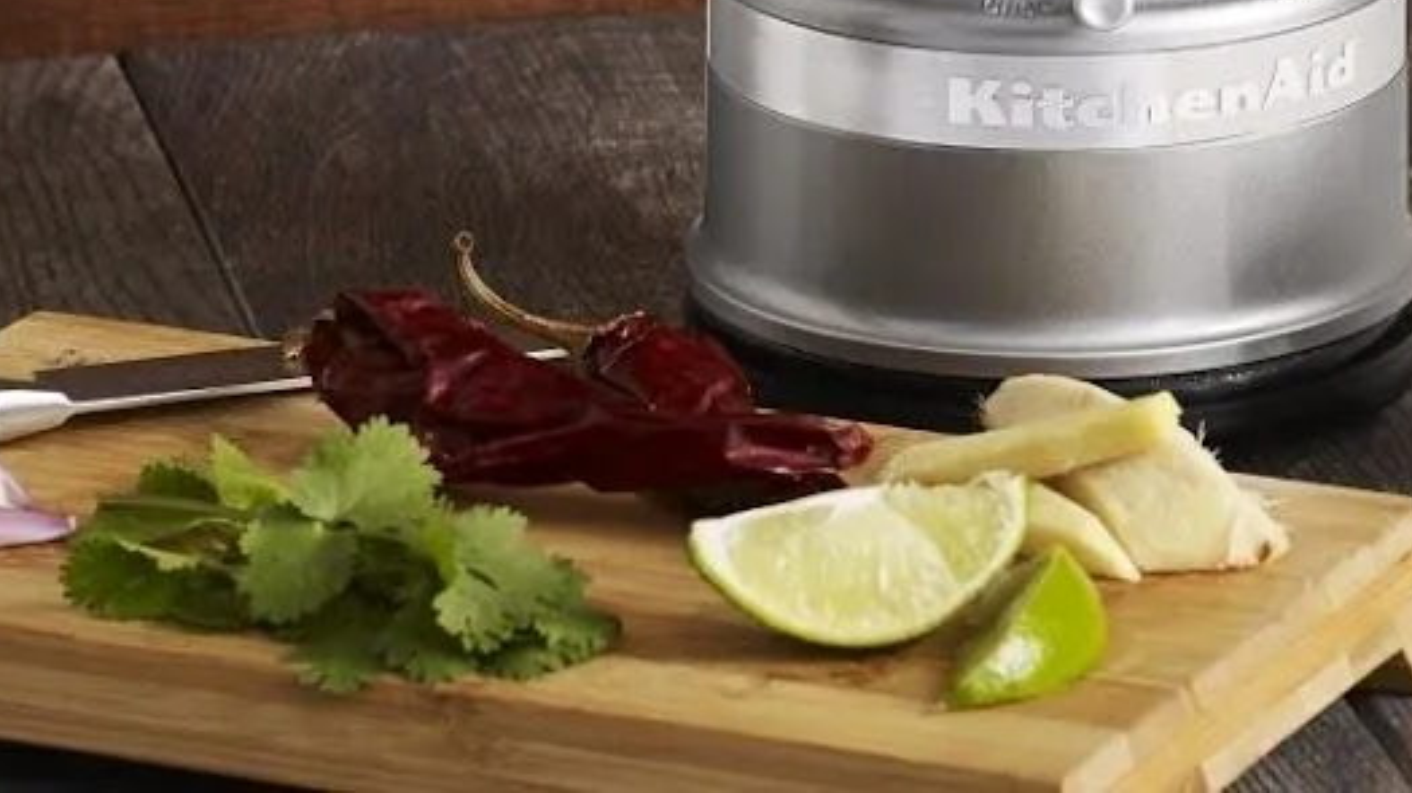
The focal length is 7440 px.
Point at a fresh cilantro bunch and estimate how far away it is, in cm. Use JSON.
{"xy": [337, 568], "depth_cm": 129.6}
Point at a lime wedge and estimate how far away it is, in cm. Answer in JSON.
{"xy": [864, 557], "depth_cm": 129.5}
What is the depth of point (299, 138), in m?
1.689
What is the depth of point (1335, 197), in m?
1.459
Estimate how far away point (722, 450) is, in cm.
134.1
